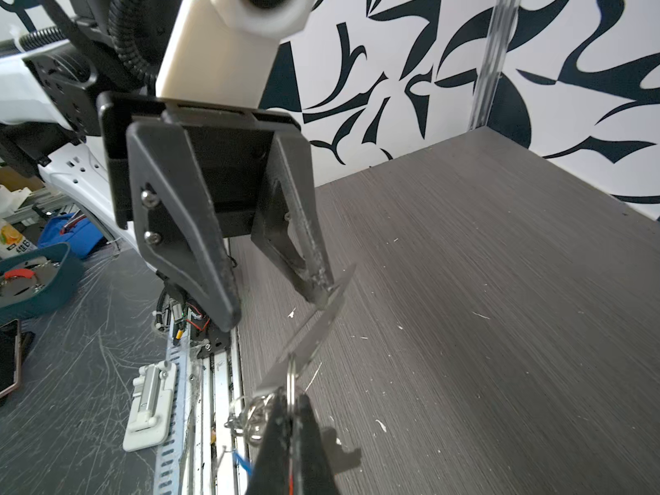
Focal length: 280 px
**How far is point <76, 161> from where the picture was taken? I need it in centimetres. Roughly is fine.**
About 34 centimetres

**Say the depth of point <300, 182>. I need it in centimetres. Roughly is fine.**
About 13 centimetres

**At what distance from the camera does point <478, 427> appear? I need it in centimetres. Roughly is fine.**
About 36 centimetres

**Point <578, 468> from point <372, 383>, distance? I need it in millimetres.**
About 215 millimetres

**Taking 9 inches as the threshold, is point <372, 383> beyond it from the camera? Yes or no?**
Yes

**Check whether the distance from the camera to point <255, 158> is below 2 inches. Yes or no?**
No

